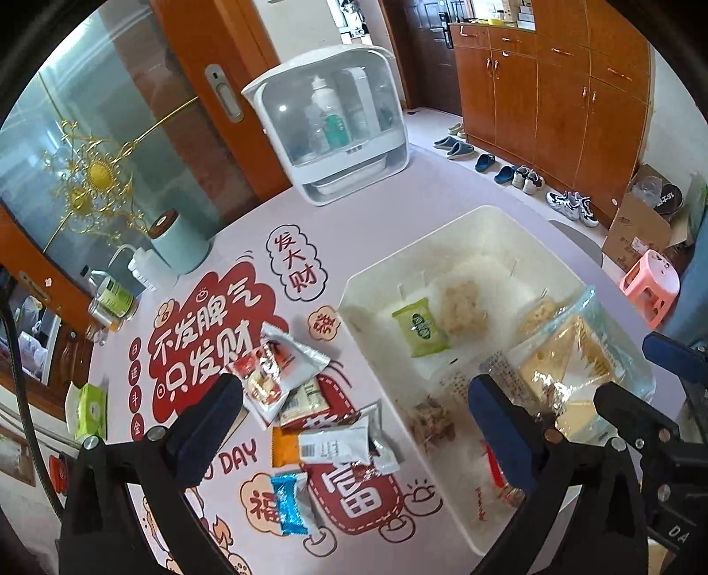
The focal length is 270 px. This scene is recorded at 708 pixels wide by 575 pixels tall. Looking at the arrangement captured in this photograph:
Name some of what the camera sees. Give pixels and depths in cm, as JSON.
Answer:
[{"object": "green packet", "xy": [419, 325], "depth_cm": 31.1}, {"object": "table", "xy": [398, 213], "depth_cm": 45.0}]

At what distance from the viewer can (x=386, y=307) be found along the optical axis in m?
0.341

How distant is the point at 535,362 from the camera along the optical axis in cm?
21.9

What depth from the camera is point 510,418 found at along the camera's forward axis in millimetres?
73

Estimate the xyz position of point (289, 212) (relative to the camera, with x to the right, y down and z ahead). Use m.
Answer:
(-0.132, -0.185, 0.544)

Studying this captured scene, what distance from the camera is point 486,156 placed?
155.8cm

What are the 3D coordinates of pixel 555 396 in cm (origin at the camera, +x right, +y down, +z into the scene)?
(19.5, 9.3, 19.6)

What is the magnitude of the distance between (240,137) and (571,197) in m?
1.654

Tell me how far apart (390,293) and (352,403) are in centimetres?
13.9

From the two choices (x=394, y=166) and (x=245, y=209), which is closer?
(x=394, y=166)

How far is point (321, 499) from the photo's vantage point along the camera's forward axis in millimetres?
241

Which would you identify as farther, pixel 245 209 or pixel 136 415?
pixel 245 209

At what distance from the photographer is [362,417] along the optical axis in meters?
0.262

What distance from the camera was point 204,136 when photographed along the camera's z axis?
45.6 cm

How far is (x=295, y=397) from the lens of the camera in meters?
0.305

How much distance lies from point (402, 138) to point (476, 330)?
0.385 m

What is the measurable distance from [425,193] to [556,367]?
375 millimetres

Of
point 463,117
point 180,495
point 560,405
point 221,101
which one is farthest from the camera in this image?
point 463,117
